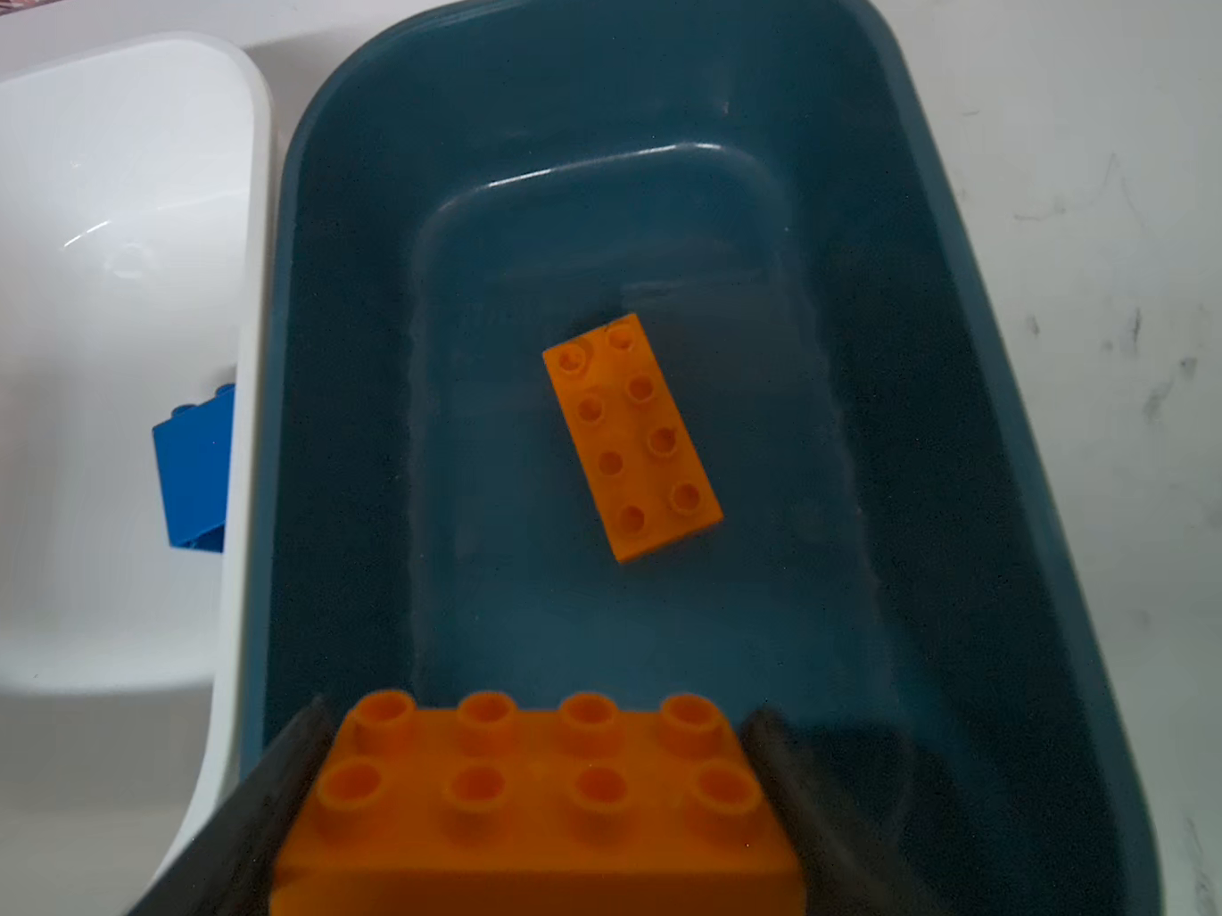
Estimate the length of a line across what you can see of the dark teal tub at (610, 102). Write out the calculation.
Actual size ≈ 16.7 cm
Opposite edges: (266, 392), (1037, 456)
Size in pixels = √((1037 - 266)² + (456 - 392)²) = 774 px
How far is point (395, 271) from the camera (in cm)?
21.3
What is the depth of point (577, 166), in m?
0.221
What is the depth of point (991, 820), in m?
0.125
